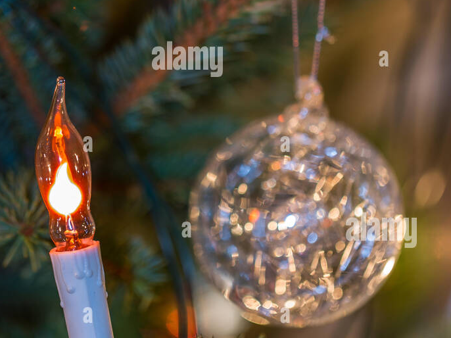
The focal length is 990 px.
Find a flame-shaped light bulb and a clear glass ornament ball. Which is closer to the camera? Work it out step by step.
Flame-shaped light bulb: at (64, 176), depth ≈ 26.4 cm
Clear glass ornament ball: at (298, 216), depth ≈ 31.4 cm
Comparison: 26.4 < 31.4
Closer: flame-shaped light bulb
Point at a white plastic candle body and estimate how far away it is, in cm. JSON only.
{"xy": [85, 316], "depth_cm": 25.5}
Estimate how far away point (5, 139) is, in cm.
38.7
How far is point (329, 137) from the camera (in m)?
0.33
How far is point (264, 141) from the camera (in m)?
0.33
